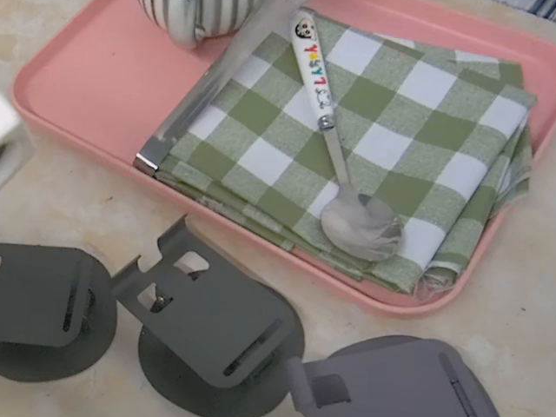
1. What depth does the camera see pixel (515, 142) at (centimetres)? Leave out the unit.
39.0
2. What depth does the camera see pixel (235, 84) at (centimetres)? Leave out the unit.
39.0
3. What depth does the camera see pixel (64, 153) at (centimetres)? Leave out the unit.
37.5
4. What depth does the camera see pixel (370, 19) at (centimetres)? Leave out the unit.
47.0
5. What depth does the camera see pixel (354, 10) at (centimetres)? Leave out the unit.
47.5
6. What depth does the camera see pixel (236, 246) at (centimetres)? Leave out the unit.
34.9
